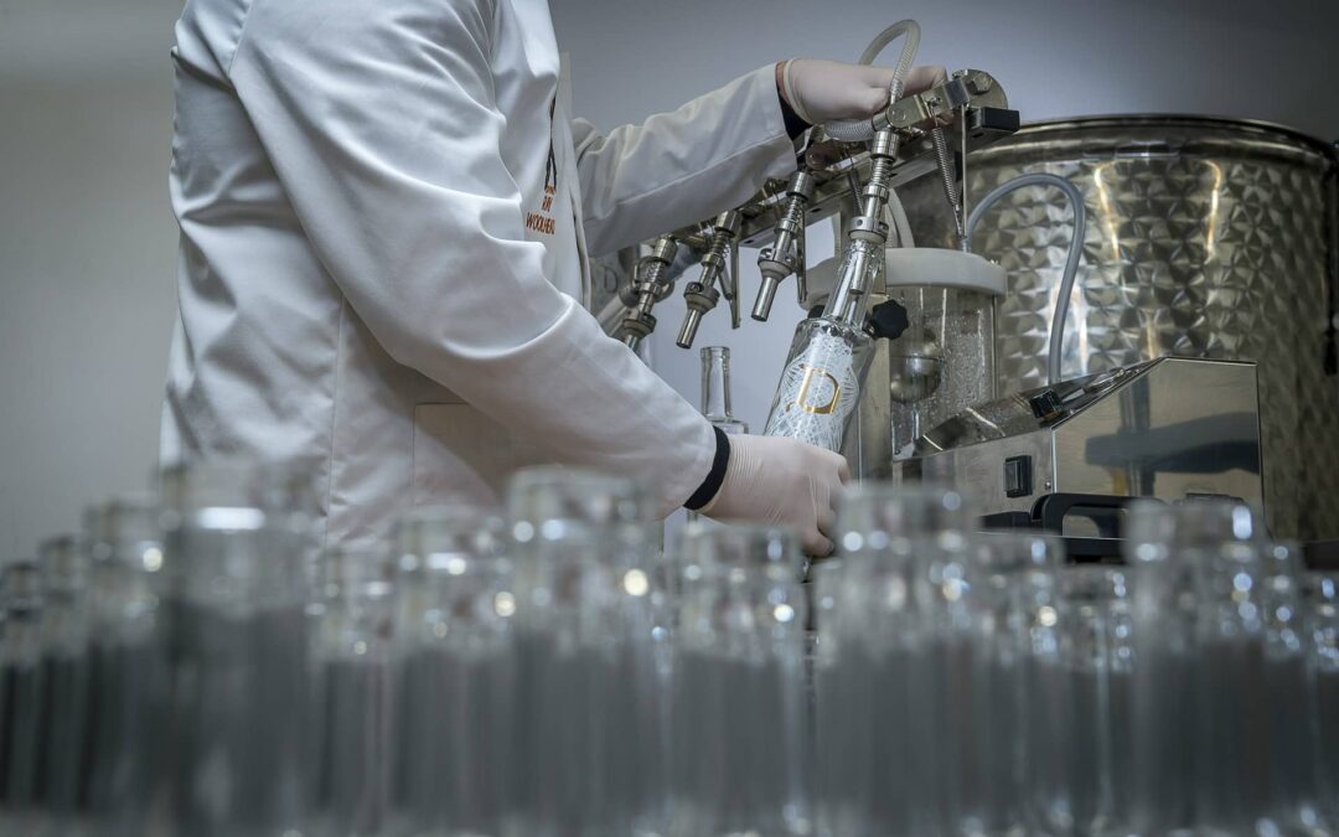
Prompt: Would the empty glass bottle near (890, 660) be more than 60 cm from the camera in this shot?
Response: Yes

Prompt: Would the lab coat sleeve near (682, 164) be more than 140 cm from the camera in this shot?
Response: Yes

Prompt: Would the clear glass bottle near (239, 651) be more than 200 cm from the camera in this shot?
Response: No

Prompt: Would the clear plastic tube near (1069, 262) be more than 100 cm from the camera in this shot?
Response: Yes

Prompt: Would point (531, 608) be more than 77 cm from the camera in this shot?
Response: Yes

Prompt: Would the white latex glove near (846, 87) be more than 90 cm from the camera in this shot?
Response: Yes

